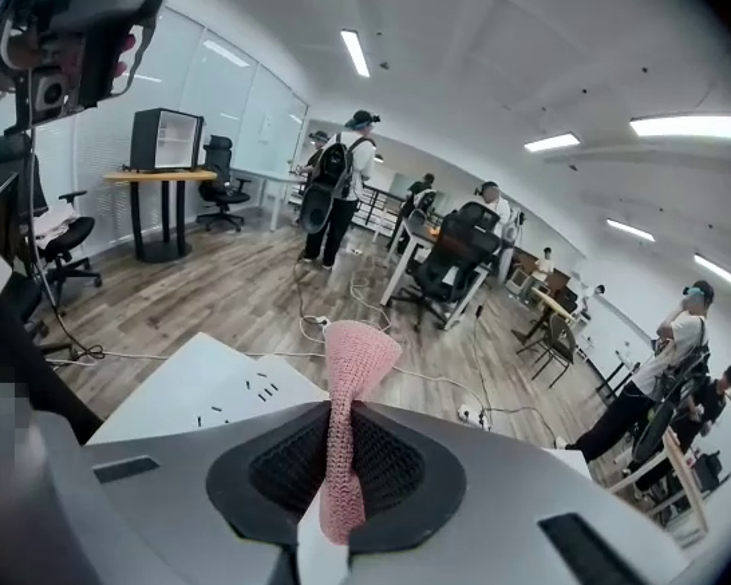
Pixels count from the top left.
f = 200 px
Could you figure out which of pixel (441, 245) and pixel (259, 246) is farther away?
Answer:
pixel (259, 246)
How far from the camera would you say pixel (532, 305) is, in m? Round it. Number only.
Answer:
5.0
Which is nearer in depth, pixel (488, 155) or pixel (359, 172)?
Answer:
pixel (359, 172)
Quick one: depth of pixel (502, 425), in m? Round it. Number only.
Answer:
1.2
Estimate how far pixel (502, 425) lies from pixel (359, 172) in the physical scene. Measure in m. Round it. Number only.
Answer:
2.3
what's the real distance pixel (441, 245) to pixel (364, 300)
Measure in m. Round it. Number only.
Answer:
0.8
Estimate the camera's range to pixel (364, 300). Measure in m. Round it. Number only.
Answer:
1.9
